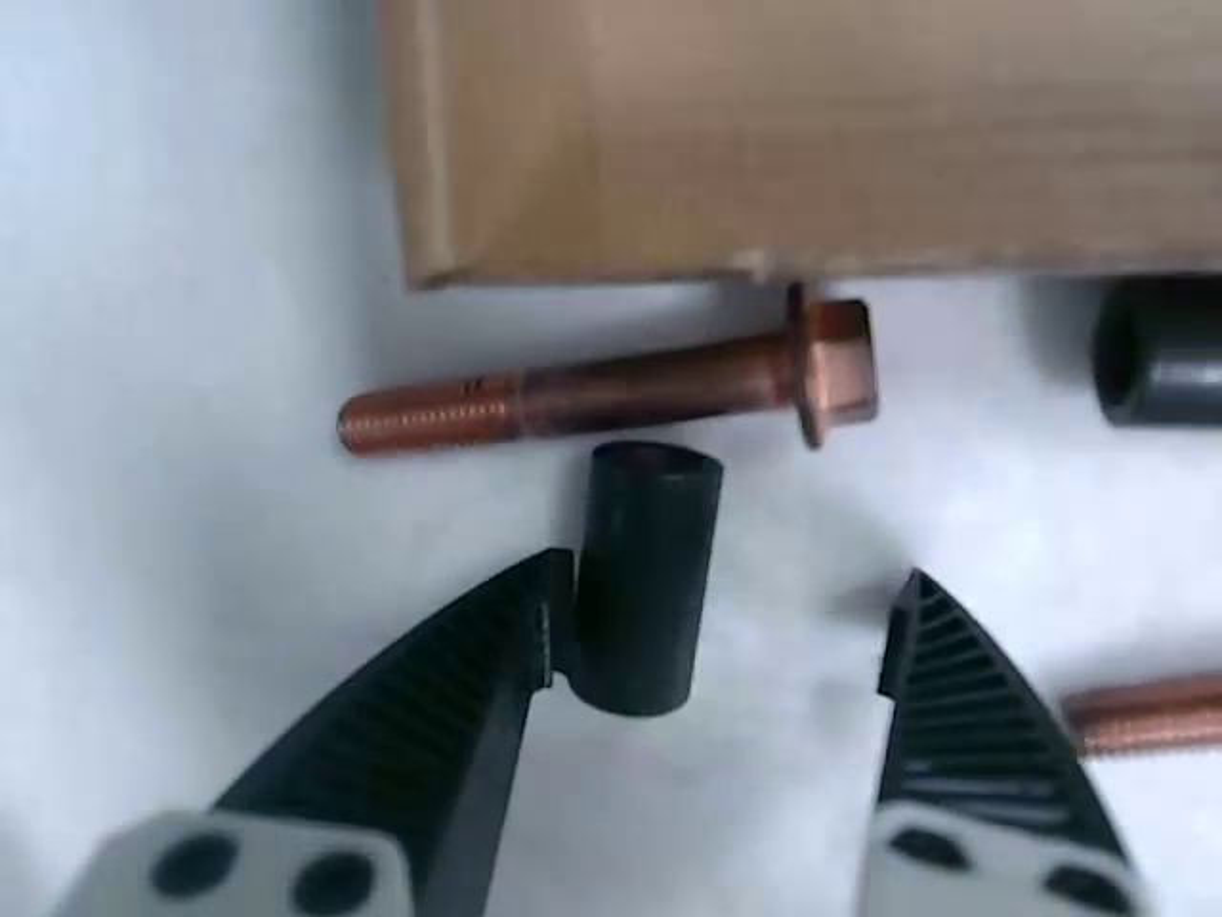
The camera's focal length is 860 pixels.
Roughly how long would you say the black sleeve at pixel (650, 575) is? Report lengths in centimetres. 4.0 cm.
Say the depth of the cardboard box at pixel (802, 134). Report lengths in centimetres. 11.0 cm.
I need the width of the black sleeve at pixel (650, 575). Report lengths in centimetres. 1.9 cm.
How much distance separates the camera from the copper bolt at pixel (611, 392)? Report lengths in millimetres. 114 mm.
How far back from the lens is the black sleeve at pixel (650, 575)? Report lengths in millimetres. 120 mm.
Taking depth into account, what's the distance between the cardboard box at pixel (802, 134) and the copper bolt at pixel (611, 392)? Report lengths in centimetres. 4.1 cm.
